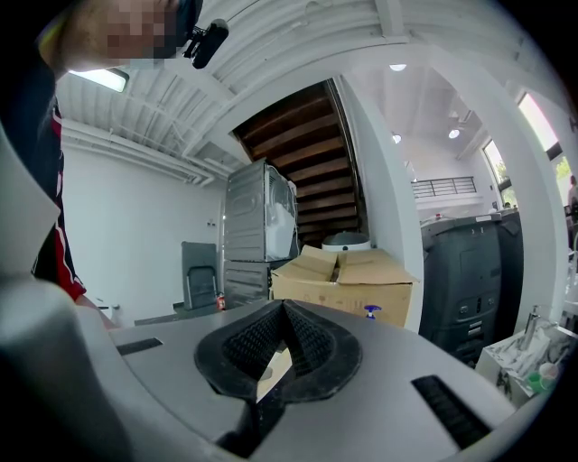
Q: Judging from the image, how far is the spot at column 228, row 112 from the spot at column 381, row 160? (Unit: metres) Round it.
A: 1.48 m
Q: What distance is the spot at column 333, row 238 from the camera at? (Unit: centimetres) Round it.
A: 136 cm
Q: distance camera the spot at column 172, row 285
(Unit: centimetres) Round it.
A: 164 cm
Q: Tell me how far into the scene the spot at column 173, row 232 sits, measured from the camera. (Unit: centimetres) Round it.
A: 180 cm
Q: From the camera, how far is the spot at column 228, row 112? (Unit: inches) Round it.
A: 42 in
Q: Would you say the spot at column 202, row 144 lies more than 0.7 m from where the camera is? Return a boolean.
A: true
